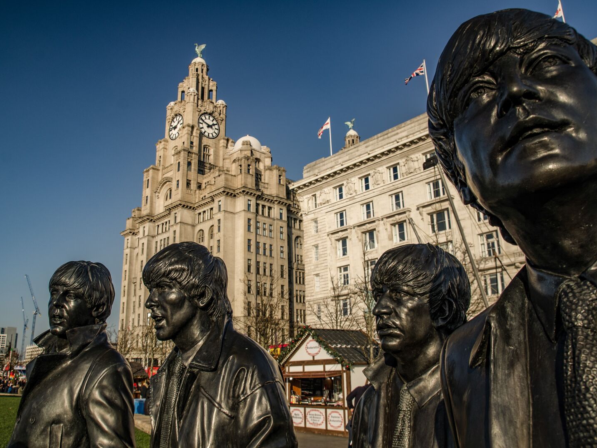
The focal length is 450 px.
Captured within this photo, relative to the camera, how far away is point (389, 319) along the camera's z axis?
7.83 feet

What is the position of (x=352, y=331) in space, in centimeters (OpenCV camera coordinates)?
(241, 482, 2009)

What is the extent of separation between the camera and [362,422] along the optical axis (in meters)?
2.73

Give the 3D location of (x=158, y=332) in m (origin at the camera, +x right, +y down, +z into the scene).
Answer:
(-1.05, 0.82, 3.37)

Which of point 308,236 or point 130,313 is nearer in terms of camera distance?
point 308,236

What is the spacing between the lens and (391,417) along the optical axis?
8.09ft

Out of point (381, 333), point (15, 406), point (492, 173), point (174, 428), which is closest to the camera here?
point (492, 173)

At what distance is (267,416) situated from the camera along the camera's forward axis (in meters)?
2.94

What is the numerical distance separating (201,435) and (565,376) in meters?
2.64

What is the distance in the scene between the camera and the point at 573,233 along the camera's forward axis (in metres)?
0.82

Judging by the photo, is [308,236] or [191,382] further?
[308,236]

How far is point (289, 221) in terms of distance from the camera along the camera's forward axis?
73.3m

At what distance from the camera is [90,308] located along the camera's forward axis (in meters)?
4.17

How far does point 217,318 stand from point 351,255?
34.0 meters

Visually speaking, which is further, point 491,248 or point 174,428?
point 491,248

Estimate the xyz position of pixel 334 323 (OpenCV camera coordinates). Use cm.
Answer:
(273, 769, 3462)

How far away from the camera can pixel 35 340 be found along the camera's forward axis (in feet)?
15.0

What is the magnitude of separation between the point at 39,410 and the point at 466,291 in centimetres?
336

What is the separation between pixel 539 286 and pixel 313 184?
4103cm

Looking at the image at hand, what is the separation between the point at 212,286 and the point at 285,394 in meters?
0.99

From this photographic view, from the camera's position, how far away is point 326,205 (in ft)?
132

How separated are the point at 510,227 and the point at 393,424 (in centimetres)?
185

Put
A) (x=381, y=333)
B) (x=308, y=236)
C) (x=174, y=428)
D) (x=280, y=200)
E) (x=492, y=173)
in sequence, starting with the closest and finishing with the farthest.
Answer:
(x=492, y=173), (x=381, y=333), (x=174, y=428), (x=308, y=236), (x=280, y=200)
